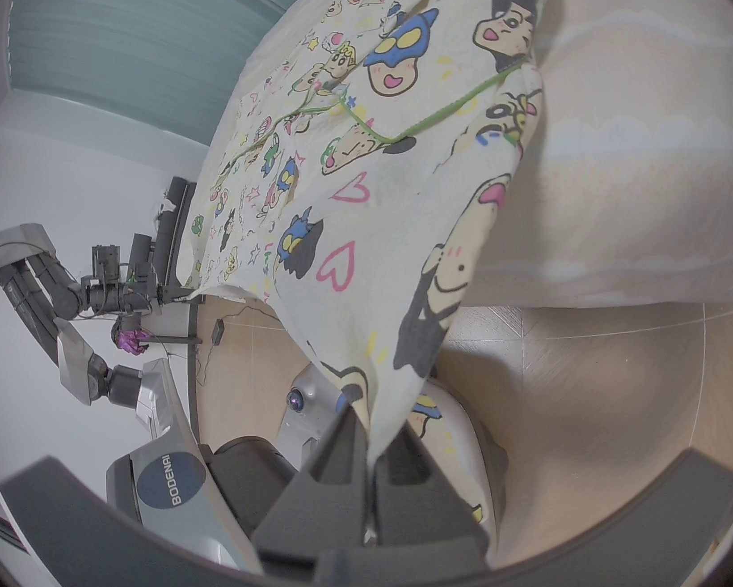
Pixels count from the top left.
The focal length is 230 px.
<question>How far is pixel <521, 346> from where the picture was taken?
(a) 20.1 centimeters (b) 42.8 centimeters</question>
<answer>b</answer>
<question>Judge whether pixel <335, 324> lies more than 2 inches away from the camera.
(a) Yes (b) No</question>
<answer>a</answer>
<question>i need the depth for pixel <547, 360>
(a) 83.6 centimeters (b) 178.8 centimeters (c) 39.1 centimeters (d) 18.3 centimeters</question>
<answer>c</answer>
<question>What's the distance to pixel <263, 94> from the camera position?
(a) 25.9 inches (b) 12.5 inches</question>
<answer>b</answer>
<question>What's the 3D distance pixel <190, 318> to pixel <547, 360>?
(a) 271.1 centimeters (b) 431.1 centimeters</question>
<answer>a</answer>
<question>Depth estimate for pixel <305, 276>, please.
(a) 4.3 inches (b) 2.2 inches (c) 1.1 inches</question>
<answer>a</answer>
